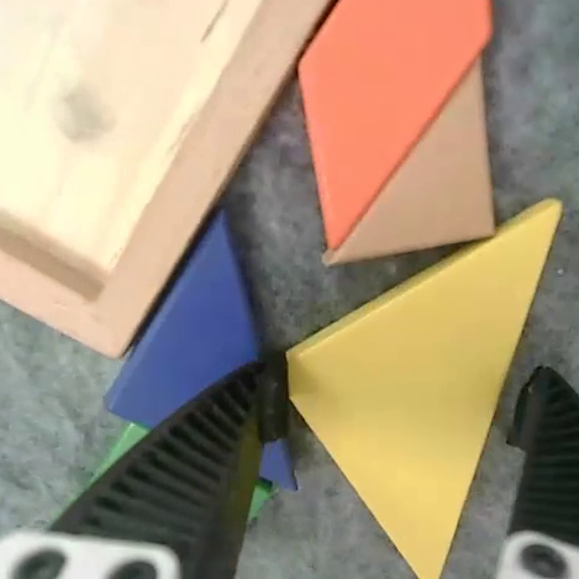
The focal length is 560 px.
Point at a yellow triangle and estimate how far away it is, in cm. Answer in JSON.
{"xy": [396, 387], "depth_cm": 12.2}
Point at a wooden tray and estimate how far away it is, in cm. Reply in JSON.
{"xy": [94, 112], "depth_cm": 11.0}
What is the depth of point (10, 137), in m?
0.112
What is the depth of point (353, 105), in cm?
10.3
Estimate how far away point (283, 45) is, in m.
0.100
